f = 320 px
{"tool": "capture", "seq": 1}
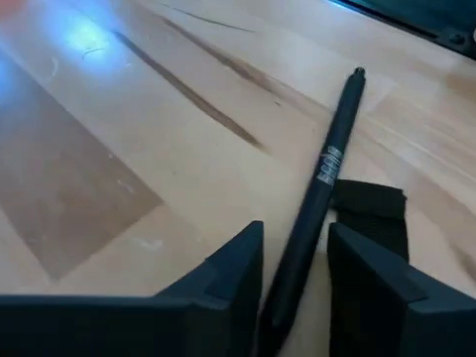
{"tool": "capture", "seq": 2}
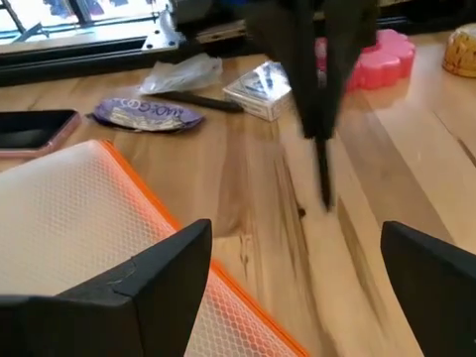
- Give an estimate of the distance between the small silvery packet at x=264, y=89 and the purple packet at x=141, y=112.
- ~0.134 m
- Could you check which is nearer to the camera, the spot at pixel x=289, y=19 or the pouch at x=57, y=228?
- the spot at pixel x=289, y=19
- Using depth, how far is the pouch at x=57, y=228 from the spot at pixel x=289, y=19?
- ~0.218 m
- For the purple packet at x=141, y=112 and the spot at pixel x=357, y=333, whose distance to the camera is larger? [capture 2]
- the purple packet at x=141, y=112
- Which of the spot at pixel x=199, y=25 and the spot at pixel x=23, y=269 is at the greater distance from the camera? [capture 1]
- the spot at pixel x=199, y=25
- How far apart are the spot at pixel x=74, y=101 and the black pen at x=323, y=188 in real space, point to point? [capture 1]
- ~0.129 m
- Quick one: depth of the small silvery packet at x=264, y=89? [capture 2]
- ~0.339 m
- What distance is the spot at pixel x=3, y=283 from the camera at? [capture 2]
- ~0.228 m
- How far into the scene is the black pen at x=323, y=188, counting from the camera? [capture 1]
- ~0.121 m
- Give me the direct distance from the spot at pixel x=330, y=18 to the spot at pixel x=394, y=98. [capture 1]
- ~0.087 m
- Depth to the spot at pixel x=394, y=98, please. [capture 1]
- ~0.159 m
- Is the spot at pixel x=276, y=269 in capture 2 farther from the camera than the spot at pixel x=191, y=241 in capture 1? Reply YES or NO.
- YES
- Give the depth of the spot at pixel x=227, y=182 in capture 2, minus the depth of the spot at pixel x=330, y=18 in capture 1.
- 0.061 m
